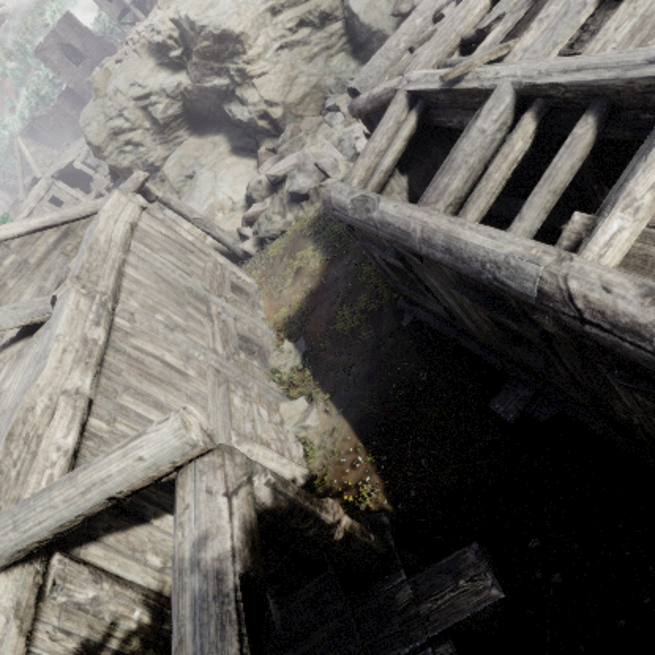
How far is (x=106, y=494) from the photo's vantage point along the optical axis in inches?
161

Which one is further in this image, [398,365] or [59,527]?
[398,365]

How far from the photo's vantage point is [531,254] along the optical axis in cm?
449

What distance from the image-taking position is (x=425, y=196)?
249 inches

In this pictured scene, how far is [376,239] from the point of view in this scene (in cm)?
746

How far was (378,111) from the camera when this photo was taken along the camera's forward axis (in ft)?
30.6

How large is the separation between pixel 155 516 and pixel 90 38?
58640mm

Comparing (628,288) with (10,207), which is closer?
(628,288)

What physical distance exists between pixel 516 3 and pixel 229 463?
7300 millimetres

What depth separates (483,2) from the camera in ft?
25.3

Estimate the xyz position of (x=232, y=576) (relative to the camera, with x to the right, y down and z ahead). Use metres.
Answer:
(-0.64, 1.60, 3.51)

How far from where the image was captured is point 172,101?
18.8 m

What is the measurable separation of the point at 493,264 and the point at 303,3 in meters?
15.5

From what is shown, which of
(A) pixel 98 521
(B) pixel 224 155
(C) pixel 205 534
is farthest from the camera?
(B) pixel 224 155

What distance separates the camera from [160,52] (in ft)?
60.3

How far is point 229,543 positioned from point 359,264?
9.03m

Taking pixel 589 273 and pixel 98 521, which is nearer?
pixel 589 273

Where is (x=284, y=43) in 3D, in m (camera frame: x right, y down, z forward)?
(-1.46, -9.83, 16.25)

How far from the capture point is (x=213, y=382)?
30.4 ft

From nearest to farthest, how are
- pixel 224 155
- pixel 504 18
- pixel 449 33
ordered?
pixel 504 18 → pixel 449 33 → pixel 224 155

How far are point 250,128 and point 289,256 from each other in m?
6.51

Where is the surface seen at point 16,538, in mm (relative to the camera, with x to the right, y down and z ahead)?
(-2564, 1719, 4149)

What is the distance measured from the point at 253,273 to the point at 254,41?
817cm
